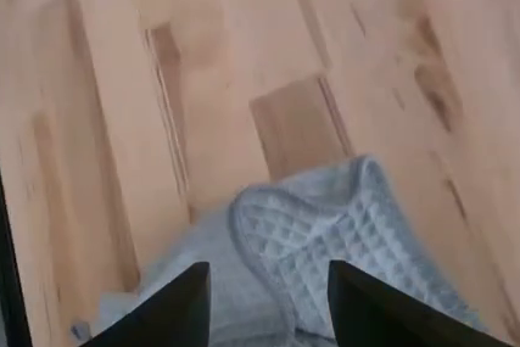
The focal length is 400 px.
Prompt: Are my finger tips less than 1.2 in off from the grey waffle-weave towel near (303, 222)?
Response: no

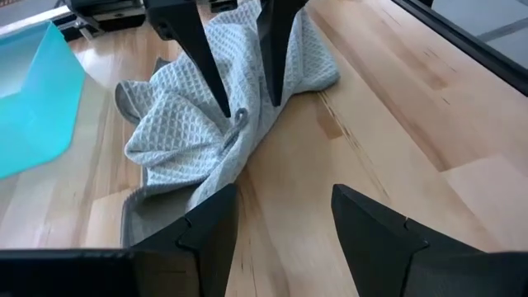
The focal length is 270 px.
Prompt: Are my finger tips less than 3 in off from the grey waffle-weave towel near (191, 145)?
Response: no

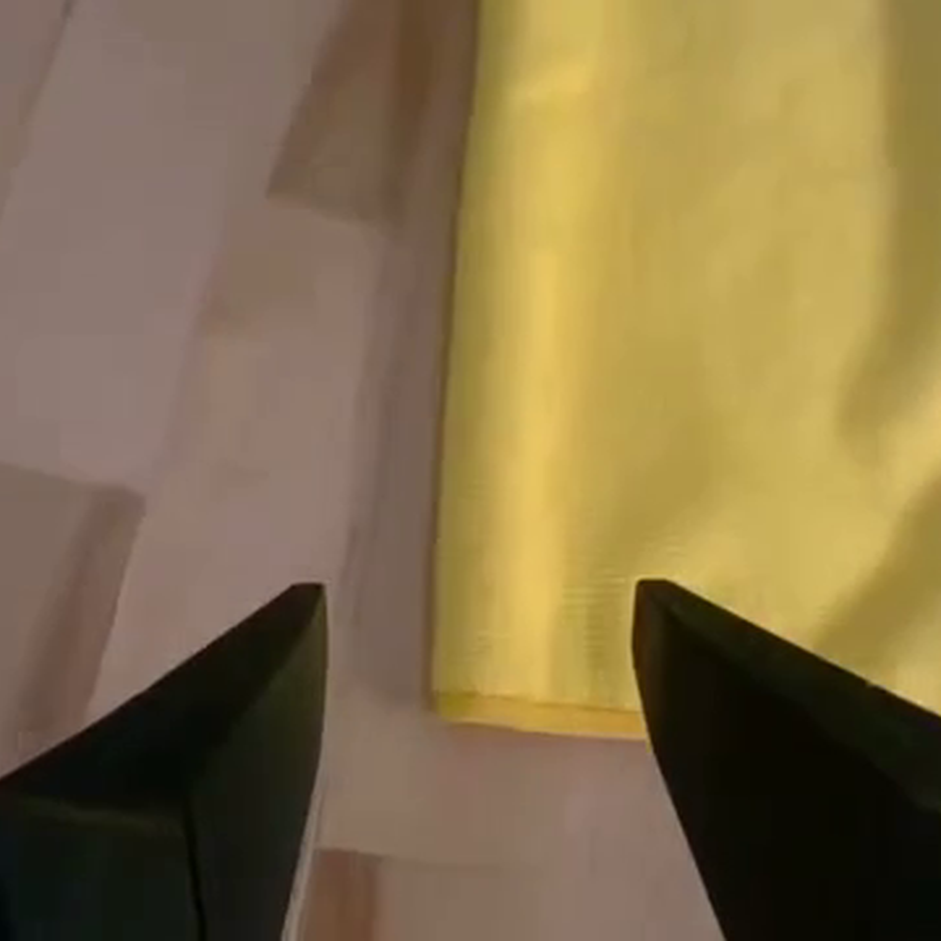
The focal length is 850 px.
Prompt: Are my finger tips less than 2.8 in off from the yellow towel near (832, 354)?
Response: no

